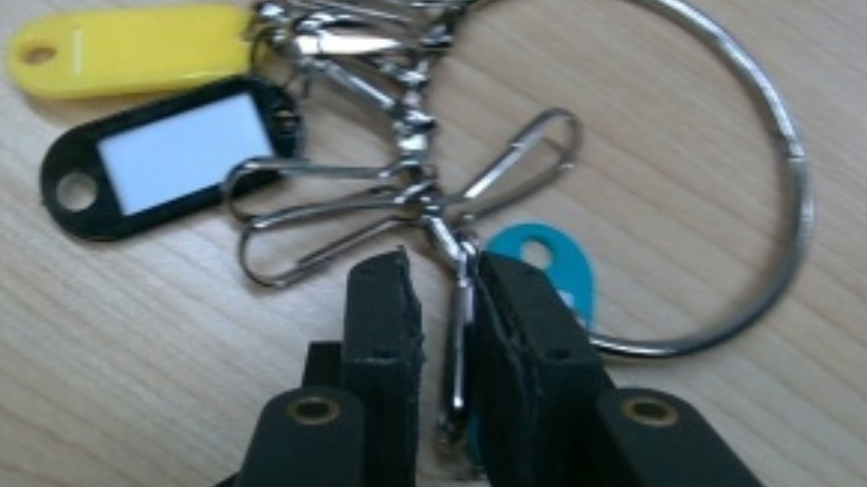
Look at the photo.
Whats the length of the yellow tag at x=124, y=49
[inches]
1.8 in.
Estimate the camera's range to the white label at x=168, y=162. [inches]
4.7 in.
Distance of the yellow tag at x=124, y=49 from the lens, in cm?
12.4 cm.
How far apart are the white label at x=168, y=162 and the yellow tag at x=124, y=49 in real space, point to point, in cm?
2.5 cm.
